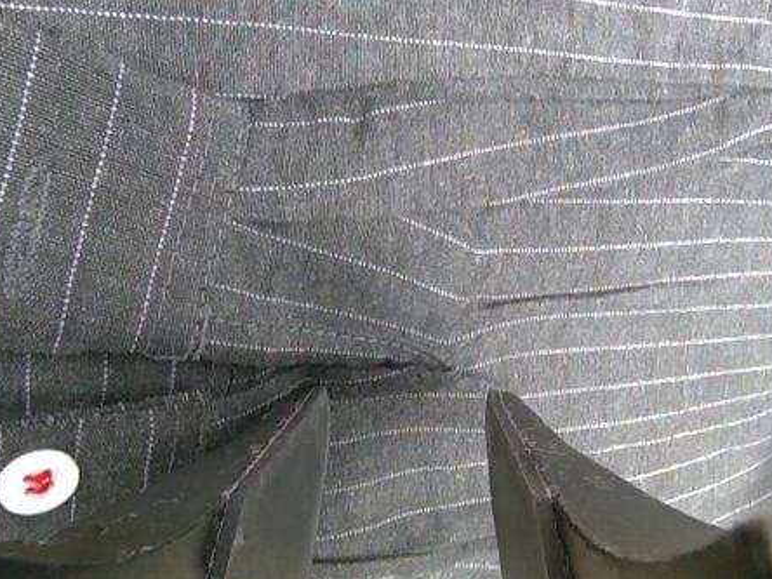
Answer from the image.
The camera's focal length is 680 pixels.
Q1. Turned upside down, would this picture show the pale button seen at (37, 480) on the gripper's right?
A1. yes

Q2. Want the cloth seen at (628, 164) closer to the image centre? Push it from which side, left or right?
A2. right

